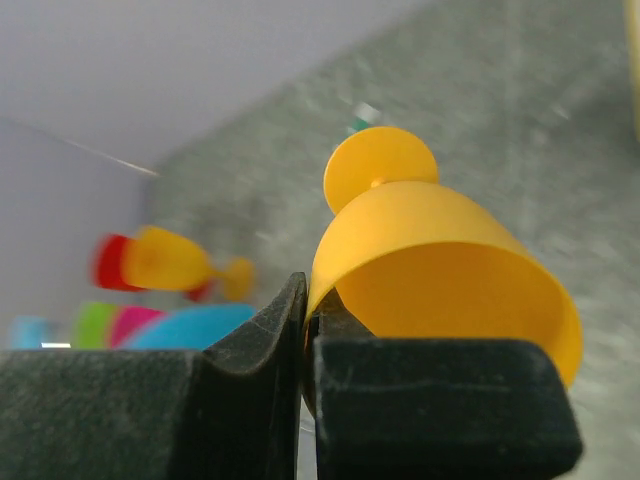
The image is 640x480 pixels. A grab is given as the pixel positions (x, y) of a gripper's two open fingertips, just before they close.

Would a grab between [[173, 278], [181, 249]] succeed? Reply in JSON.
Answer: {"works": false, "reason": "too_narrow"}

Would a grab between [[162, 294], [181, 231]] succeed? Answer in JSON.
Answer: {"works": true}

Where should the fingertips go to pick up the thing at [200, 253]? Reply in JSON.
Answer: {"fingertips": [[169, 295], [186, 233]]}

